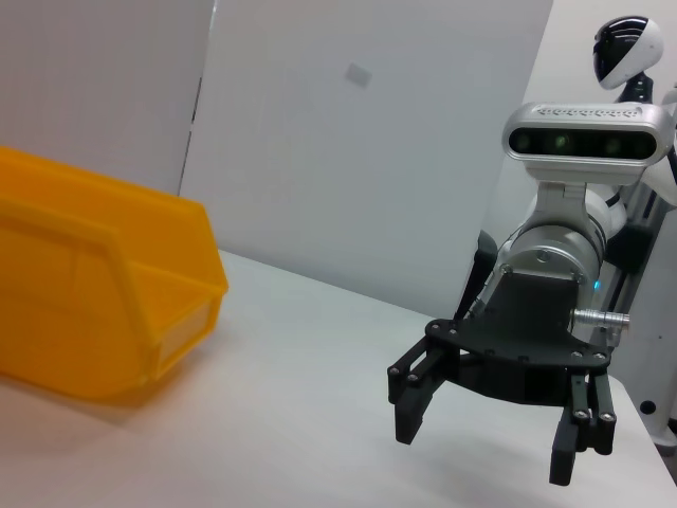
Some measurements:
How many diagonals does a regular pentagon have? Five diagonals
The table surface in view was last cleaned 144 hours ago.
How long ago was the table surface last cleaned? The table surface was last cleaned 144 hours ago.
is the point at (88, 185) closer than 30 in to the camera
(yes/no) yes
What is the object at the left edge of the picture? A plastic storage bin
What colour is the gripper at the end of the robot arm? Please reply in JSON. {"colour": "black"}
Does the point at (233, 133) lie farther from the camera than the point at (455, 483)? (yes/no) yes
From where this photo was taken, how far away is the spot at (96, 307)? roughly 15.4 in
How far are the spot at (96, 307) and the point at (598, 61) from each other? roughly 73.3 in
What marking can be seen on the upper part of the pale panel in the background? There is a small grey four-sided patch on the panel.
